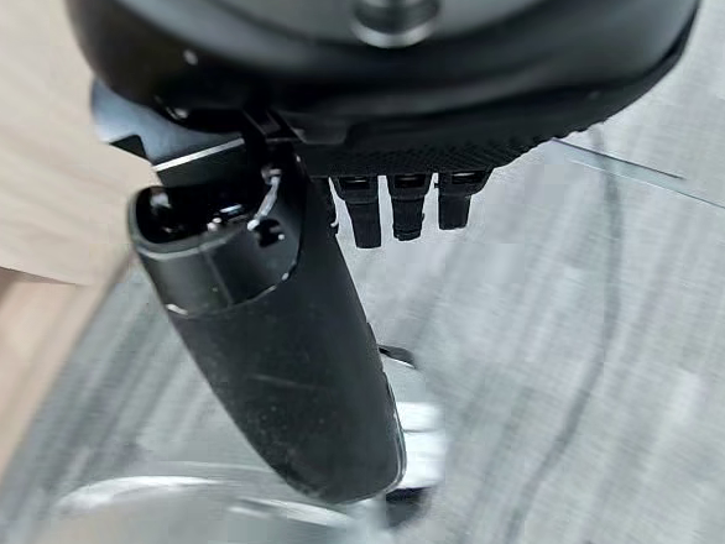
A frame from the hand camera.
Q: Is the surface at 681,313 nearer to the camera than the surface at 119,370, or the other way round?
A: The surface at 681,313.
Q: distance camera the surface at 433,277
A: 0.605 m.
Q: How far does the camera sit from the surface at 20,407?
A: 0.601 m.
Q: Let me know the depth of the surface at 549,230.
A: 0.592 m.
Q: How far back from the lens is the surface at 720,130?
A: 0.578 m.
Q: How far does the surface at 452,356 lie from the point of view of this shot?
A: 0.570 m.
